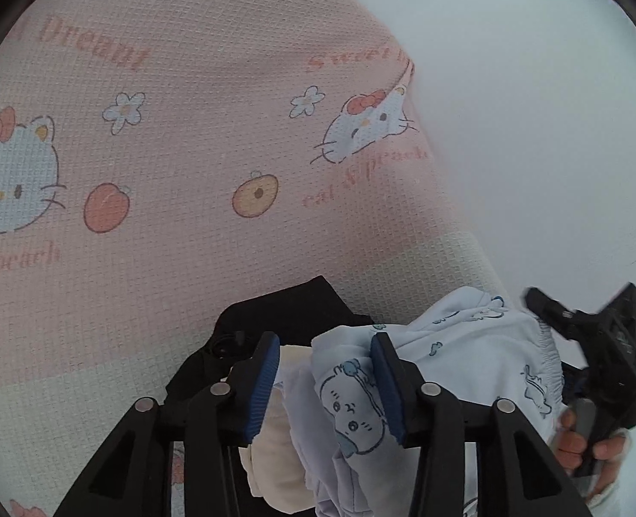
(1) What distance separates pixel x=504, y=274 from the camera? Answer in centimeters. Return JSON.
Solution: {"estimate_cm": 32.2}
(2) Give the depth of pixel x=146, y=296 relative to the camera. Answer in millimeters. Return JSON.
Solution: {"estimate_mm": 249}
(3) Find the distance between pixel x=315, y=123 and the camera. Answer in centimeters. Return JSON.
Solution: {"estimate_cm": 36.0}
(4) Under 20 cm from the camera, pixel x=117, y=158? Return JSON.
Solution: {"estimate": false}
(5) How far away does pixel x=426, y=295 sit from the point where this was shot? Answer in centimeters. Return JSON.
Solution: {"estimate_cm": 26.8}
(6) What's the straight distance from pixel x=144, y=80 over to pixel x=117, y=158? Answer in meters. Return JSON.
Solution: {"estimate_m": 0.105}
